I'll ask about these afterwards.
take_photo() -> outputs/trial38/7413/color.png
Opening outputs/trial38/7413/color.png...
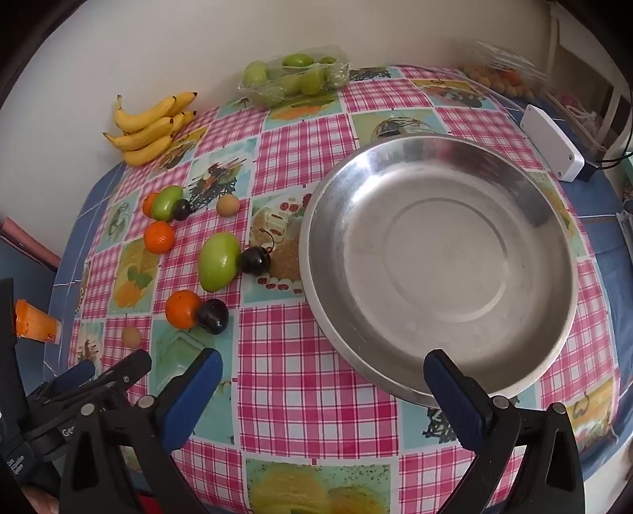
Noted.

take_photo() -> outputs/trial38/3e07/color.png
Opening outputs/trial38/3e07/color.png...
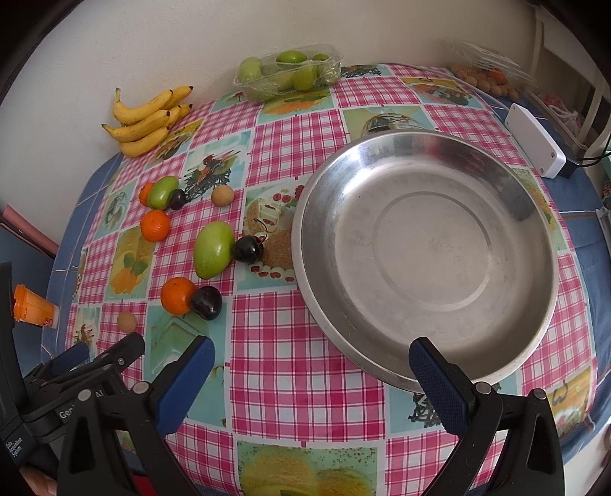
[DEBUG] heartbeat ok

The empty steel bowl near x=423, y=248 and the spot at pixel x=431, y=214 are 0.037 m apart.
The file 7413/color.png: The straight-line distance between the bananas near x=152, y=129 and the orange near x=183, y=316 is 0.415 m.
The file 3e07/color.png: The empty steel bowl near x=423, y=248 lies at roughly 0.184 m from the camera.
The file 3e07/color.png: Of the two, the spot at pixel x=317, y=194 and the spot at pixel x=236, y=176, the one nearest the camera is the spot at pixel x=317, y=194.
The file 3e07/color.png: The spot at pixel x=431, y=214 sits 0.193 m from the camera.
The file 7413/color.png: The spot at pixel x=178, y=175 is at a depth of 0.317 m.
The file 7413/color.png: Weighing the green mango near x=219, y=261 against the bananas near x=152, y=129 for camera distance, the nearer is the green mango.
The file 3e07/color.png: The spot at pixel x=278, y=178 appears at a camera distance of 0.246 m.
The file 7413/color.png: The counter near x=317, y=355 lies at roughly 0.177 m from the camera.
